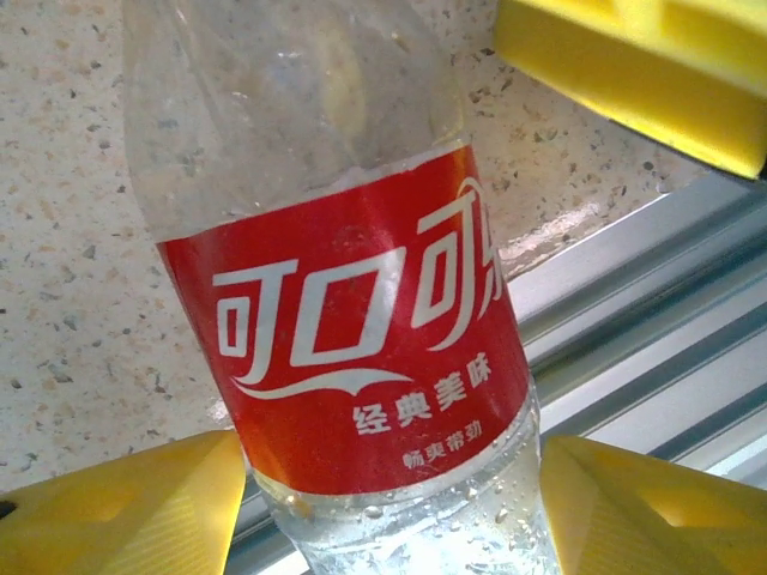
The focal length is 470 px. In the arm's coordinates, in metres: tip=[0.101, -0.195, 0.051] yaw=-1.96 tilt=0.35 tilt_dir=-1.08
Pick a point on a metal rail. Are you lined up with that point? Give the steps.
Metal rail: at (671, 347)
Where the gripper would land: (389, 458)
Gap right in the image ~ 0.105 m
Gap up in the image ~ 0.001 m
Image right, in the arm's axes = (cos(yaw), sin(yaw)) = (cos(-1.96), sin(-1.96)) = (-0.379, -0.925)
Image up, in the arm's axes = (-sin(yaw), cos(yaw)) = (0.925, -0.379)
Move = gap right * image right + gap up * image up = 0.105 * (-0.379, -0.925) + 0.001 * (0.925, -0.379) = (-0.039, -0.098) m
New position = tip + move = (0.101, -0.195) + (-0.039, -0.098) = (0.062, -0.293) m
Distance to move = sqrt((-0.039)**2 + (-0.098)**2) = 0.105 m
Lined up (within 0.02 m)? 0.105 >= 0.02, so no
